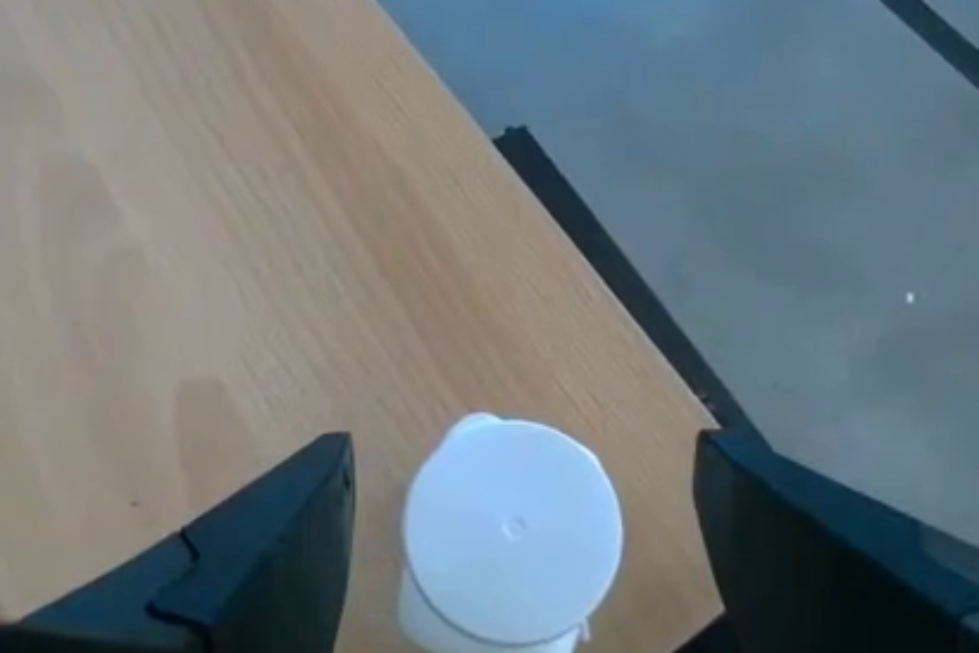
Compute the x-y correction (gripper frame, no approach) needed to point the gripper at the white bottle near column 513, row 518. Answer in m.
Left by 0.002 metres and down by 0.023 metres.
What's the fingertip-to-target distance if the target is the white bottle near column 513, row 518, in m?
0.030 metres.
